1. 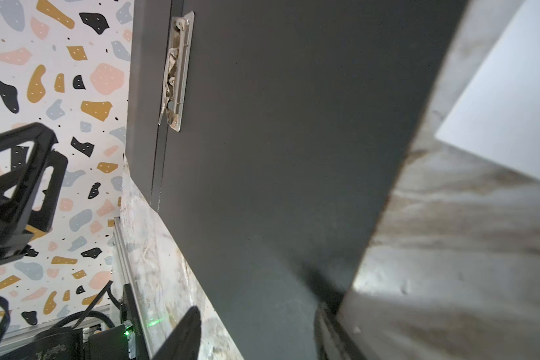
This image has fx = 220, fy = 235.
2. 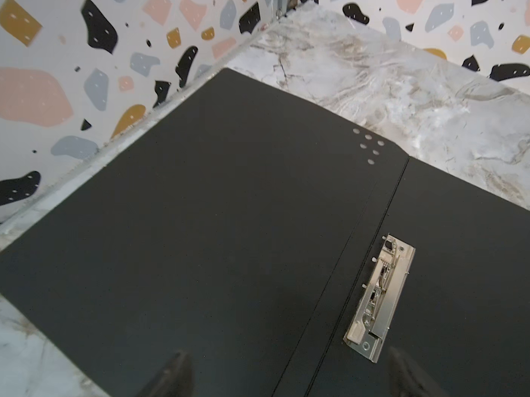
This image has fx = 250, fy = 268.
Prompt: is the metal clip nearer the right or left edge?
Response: right

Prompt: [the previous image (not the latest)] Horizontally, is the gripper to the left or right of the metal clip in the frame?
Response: right

